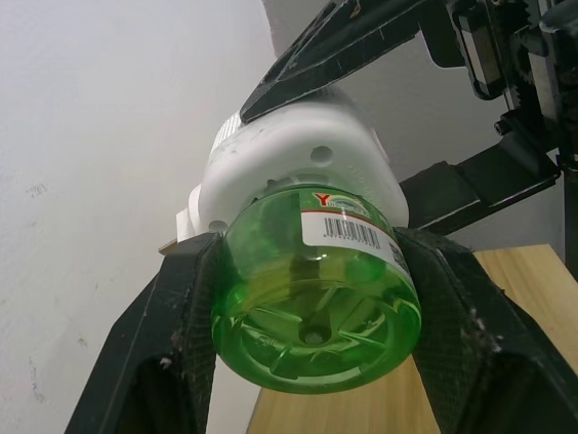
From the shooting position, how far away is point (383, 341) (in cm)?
8.3

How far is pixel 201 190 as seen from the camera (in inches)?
3.97

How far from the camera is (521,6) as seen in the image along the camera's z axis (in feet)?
0.327

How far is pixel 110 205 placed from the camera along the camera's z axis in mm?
277

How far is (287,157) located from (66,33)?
252 millimetres

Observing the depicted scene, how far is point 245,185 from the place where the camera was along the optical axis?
3.77 inches

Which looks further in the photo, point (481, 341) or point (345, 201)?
point (345, 201)

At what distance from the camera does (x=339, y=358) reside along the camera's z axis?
86mm

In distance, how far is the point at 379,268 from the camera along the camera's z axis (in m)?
0.075

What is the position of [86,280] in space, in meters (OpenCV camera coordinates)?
(-0.126, 0.039, 0.248)

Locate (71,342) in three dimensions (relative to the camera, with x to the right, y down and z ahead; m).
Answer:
(-0.127, 0.073, 0.231)

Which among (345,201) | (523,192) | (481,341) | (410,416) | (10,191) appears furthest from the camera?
(410,416)

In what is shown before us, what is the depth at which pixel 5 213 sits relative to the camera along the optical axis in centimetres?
20.4

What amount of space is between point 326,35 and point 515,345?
80 millimetres

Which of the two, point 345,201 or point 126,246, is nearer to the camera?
point 345,201

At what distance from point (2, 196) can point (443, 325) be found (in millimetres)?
222

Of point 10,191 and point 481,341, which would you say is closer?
point 481,341

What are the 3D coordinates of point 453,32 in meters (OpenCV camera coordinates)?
(0.044, -0.050, 0.111)

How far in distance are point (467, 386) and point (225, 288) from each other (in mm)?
45

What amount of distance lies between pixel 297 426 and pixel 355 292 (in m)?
0.318

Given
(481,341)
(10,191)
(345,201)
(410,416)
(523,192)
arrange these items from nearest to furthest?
(481,341) → (345,201) → (523,192) → (10,191) → (410,416)

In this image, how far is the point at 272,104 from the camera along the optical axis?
108mm
